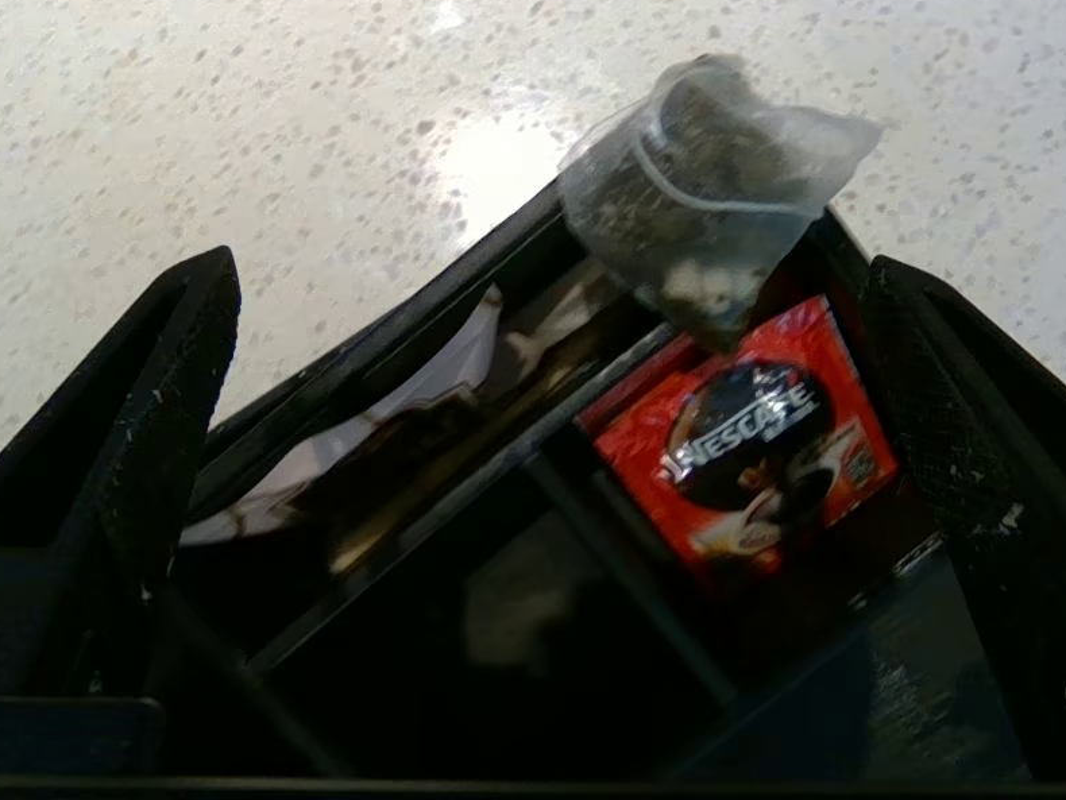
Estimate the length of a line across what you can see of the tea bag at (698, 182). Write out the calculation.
Actual size ≈ 4.3 cm
Edge pixels: (625, 285), (760, 96)
Size in pixels = √((760 − 625)² + (285 − 96)²) = 232 px
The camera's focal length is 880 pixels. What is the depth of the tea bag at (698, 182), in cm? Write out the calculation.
Depth = focal length × actual size ÷ size in pixels = 880 × 4.3 ÷ 232 = 16.3 cm
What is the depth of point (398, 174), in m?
0.285
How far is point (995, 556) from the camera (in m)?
0.091
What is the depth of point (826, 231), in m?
0.189
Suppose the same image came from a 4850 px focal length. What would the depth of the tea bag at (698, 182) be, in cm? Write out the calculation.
Depth = focal length × actual size ÷ size in pixels = 4850 × 4.3 ÷ 232 = 89.9 cm
